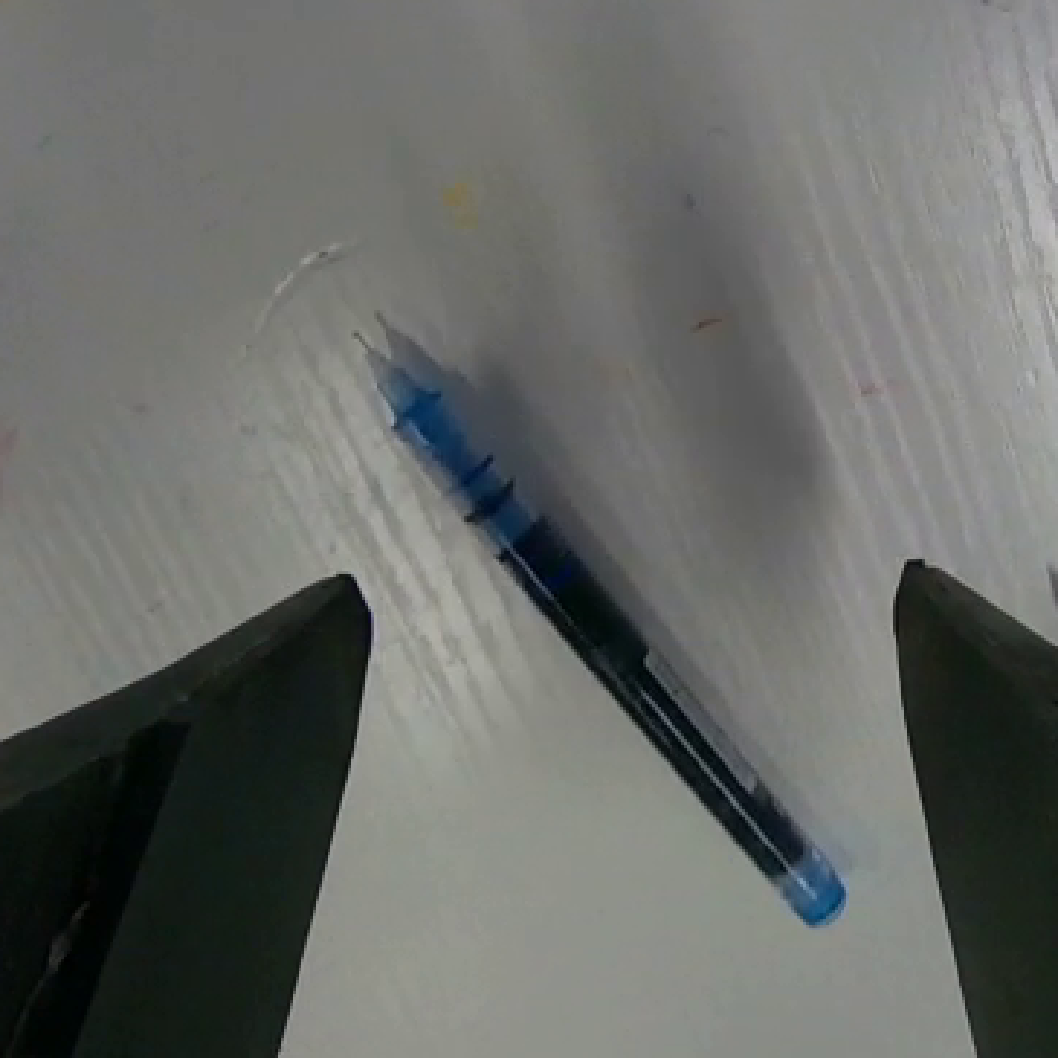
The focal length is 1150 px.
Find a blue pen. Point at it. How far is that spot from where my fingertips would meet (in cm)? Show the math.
Where the fingertips would meet: at (629, 594), depth ≈ 14.9 cm
Blue pen: at (526, 540), depth ≈ 17.6 cm
Ahead = object depth − fingertip depth = 17.6 − 14.9 = 2.7 cm
Right of the fingertips ≈ -1.7 cm
Down from the fingertips ≈ -0.5 cm
Straight-line distance = √(ahead² + right² + down²) = √(2.7² + (-1.7)² + (-0.5)²) = 3.2 cm
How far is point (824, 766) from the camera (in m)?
0.19
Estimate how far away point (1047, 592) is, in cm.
18.1
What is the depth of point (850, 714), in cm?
19.0
